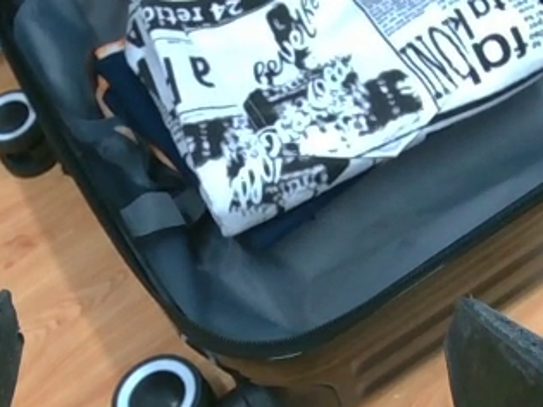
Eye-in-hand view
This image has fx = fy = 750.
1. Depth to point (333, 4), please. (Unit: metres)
0.481 m.
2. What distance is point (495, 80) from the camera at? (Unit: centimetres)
42.8 cm.
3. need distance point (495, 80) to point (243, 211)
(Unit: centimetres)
16.1 cm.
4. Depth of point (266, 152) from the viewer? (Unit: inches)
16.3 in.
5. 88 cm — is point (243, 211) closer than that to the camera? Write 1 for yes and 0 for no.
1
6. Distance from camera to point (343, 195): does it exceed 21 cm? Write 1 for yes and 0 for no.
1
